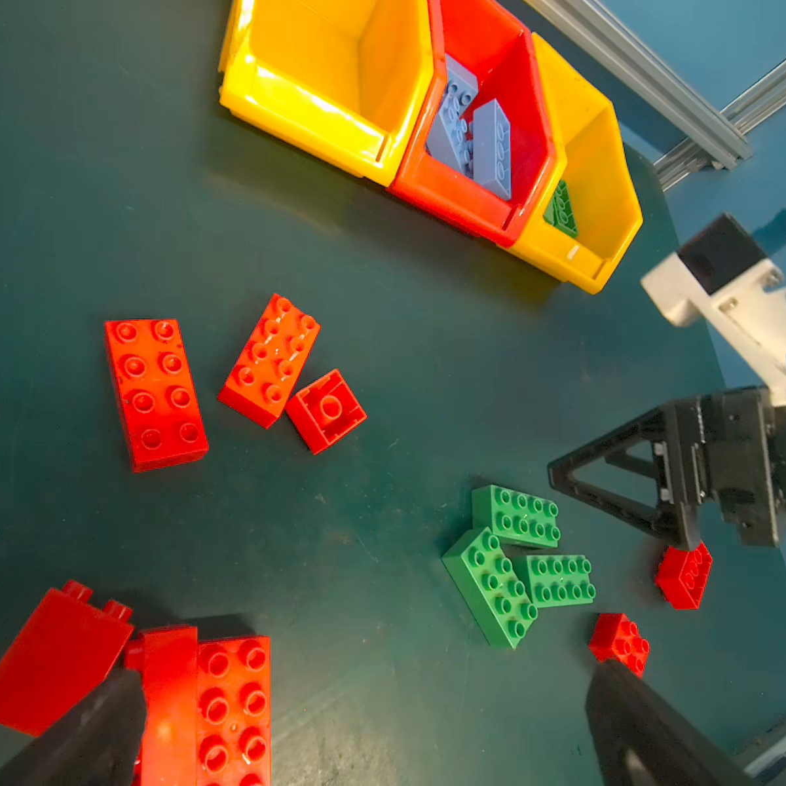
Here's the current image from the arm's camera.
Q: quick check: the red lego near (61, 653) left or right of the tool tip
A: left
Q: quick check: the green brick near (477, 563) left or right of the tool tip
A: right
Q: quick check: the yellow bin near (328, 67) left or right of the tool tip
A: left
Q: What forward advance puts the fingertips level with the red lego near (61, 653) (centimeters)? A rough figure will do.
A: 4 cm
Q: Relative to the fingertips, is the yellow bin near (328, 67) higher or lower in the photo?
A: higher
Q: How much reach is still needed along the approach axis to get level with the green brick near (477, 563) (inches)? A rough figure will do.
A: 6 in
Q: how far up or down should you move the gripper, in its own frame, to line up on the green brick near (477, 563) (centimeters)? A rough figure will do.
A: down: 10 cm
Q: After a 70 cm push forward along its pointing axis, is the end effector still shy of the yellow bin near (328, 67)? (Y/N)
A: N
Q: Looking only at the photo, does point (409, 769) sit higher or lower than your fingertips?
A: lower
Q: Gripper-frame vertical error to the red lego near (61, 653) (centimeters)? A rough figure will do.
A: down: 5 cm
